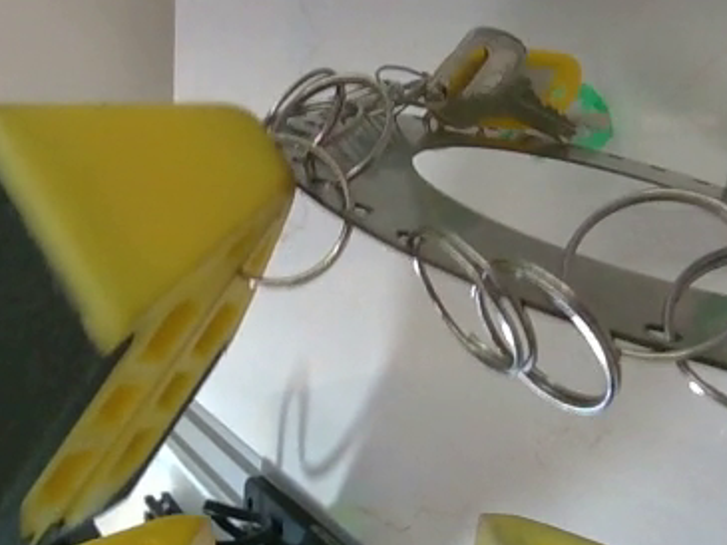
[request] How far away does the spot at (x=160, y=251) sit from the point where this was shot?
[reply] Its depth is about 0.093 m.
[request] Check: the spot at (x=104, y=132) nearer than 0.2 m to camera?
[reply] yes
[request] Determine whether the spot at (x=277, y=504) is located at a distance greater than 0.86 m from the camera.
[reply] no
